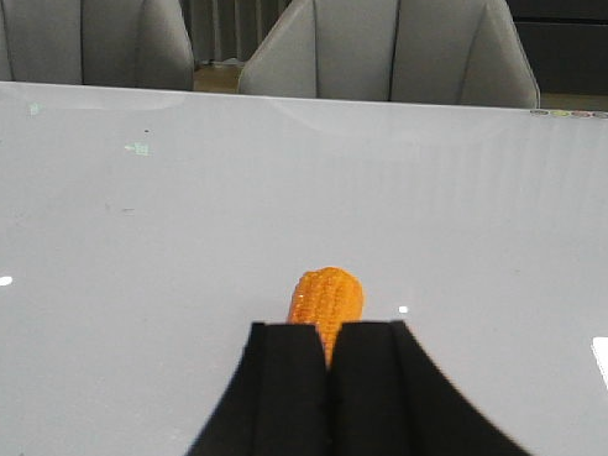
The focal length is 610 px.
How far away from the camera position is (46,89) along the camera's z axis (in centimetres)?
91.9

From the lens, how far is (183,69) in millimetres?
1095

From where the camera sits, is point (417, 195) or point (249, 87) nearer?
point (417, 195)

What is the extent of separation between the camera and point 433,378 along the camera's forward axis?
0.099 metres

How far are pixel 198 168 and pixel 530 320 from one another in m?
0.381

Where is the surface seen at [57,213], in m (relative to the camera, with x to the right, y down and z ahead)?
(-0.225, -0.014, 0.565)

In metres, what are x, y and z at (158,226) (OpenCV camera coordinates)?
(-0.128, -0.001, 0.542)

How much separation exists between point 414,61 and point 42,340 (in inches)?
31.35

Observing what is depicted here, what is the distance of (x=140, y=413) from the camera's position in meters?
0.349

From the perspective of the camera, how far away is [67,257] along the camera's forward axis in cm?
49.4

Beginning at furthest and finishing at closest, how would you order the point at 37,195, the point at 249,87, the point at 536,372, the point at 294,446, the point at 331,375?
the point at 249,87
the point at 37,195
the point at 536,372
the point at 331,375
the point at 294,446

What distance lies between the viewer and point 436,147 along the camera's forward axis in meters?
0.724

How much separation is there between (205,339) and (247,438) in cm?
32.6

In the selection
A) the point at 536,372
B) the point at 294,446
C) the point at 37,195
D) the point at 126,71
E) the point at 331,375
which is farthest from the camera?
the point at 126,71

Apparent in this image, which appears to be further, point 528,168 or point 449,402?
point 528,168

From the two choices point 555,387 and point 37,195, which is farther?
point 37,195

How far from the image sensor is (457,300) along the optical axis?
1.455ft

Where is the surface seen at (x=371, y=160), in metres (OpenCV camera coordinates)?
(0.076, -0.077, 0.686)

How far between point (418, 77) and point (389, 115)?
22.5 centimetres

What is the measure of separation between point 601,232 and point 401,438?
51.5cm

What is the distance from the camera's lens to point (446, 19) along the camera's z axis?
0.985m

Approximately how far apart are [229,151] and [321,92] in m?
0.390

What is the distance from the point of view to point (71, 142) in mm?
723
